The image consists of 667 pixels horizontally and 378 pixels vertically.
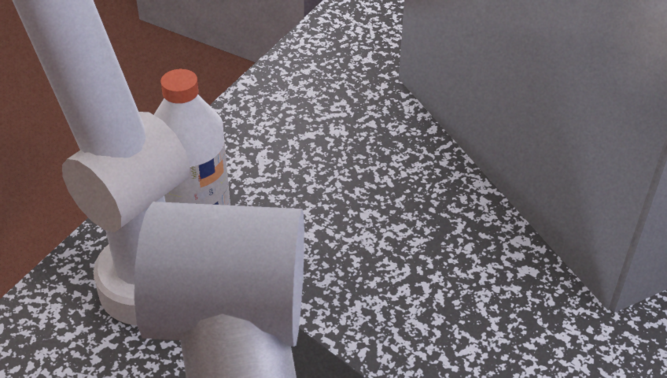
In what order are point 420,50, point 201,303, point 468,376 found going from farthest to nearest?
point 420,50 > point 468,376 > point 201,303

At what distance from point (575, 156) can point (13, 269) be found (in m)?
1.484

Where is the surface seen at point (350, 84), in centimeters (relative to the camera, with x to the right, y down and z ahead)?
(1.9, -11.6, 105.8)

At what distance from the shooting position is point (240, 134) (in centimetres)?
99.5

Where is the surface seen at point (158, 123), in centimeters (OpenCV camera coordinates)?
(-13.6, -5.1, 73.5)

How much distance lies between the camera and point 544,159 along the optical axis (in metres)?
0.847

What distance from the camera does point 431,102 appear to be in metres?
1.012

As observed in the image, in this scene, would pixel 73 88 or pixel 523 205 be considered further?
pixel 523 205

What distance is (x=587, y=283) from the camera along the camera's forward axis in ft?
2.776

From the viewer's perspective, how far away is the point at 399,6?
1.171 meters

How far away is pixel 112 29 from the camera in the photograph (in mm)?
2615

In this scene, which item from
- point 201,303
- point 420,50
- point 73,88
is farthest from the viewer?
point 420,50

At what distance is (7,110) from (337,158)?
5.313ft

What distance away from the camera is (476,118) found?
0.935m

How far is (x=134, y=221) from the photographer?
748mm

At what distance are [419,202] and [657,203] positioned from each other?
0.251 metres

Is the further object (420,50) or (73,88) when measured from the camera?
(420,50)

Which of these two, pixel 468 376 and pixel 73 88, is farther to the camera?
pixel 468 376

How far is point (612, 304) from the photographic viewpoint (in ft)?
2.713

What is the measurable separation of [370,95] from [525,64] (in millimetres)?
251

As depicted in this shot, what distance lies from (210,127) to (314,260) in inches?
6.27

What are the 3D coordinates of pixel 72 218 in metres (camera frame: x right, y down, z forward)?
(-0.576, 0.065, 2.093)

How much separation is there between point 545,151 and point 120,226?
37.6 centimetres
